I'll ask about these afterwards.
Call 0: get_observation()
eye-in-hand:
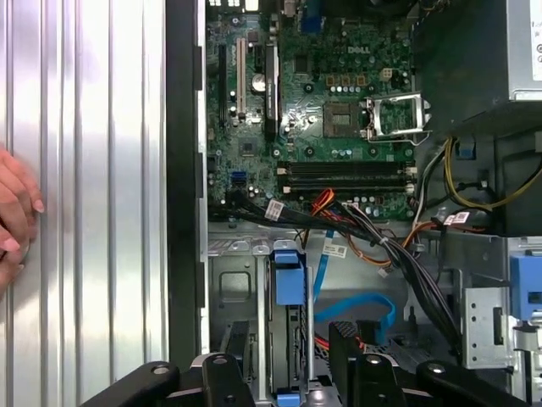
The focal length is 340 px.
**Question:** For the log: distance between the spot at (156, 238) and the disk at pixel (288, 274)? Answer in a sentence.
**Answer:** The segment joining the spot at (156, 238) and the disk at pixel (288, 274) has a length of 21.2 cm.

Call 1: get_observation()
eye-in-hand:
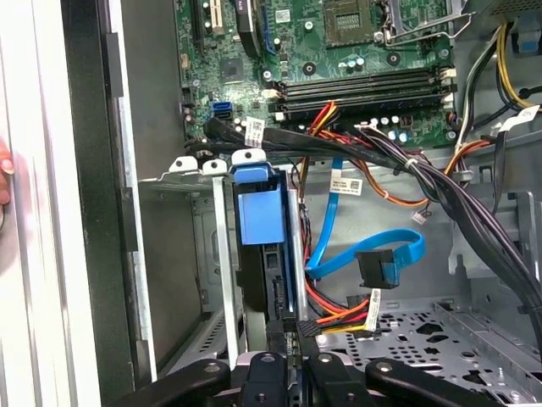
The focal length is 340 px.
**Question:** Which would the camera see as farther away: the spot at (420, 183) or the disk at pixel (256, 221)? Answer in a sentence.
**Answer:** Comparing the spot at (420, 183) with the disk at pixel (256, 221), the object at greater depth is the spot at (420, 183).

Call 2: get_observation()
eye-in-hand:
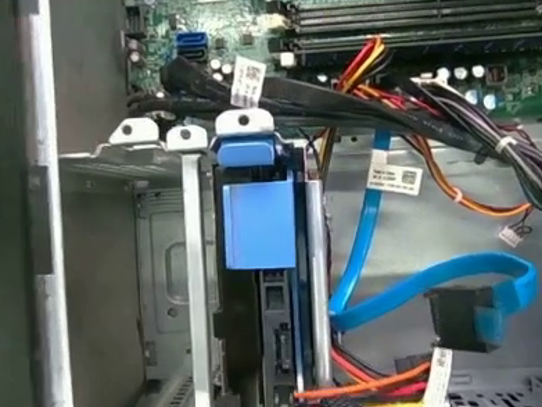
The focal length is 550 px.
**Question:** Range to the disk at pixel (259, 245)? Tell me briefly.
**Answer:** The disk at pixel (259, 245) sits 16.6 cm from the camera.

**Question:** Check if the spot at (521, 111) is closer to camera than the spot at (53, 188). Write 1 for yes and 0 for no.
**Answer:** 0

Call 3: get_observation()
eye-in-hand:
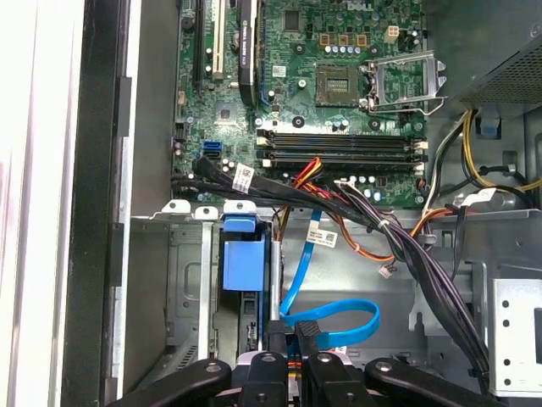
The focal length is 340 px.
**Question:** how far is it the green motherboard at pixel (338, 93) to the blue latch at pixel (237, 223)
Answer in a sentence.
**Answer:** distance from the green motherboard at pixel (338, 93) to the blue latch at pixel (237, 223) is roughly 21.1 cm

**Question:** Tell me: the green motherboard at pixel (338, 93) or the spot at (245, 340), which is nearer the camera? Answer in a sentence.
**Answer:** Comparing the green motherboard at pixel (338, 93) and the spot at (245, 340), the smaller distance from the camera belongs to the spot at (245, 340).

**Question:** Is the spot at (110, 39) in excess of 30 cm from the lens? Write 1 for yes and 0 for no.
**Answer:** 0

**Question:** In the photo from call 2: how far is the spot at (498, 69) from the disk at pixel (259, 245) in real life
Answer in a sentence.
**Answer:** The segment joining the disk at pixel (259, 245) and the spot at (498, 69) has a length of 19.7 cm.

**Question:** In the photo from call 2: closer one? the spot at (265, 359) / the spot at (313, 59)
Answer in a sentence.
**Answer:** In the comparison between the spot at (265, 359) and the spot at (313, 59), the closer to the camera is the spot at (265, 359).

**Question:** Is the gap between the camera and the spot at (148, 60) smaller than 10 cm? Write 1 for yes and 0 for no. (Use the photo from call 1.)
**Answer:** 0

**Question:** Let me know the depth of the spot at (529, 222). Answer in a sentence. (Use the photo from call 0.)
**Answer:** The camera is separated from the spot at (529, 222) by 35.7 cm.

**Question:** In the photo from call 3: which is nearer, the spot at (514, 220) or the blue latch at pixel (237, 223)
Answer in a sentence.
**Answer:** Measured from the camera, the closer of the spot at (514, 220) and the blue latch at pixel (237, 223) is the blue latch at pixel (237, 223).

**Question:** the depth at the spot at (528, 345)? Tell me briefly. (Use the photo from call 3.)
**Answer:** The spot at (528, 345) is at a depth of 17.4 cm.

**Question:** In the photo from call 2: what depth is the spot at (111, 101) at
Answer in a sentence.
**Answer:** The estimated depth of the spot at (111, 101) from the camera is 26.3 cm.

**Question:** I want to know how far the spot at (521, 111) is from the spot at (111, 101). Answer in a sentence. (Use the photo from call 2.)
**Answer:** The spot at (521, 111) and the spot at (111, 101) sit about 21.5 cm from each other.

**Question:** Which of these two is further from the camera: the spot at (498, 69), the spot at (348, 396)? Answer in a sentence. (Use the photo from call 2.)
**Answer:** Of the two, the spot at (498, 69) and the spot at (348, 396), the farther is the spot at (498, 69).

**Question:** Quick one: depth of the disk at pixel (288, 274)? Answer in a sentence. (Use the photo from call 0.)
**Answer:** Looking through the camera, the disk at pixel (288, 274) is about 24.8 cm away.

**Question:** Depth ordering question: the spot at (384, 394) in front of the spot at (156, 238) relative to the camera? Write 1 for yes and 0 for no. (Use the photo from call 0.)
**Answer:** 1

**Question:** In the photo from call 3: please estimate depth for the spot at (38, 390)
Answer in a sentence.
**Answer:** The image puts the spot at (38, 390) at a depth of 32.5 cm.

